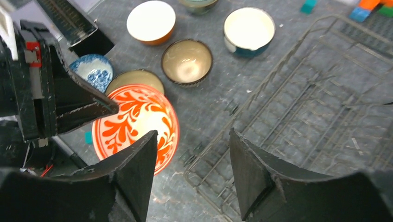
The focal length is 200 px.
The red-white patterned bowl at column 135, row 125 sits 15.8 centimeters from the gripper's fingertips.
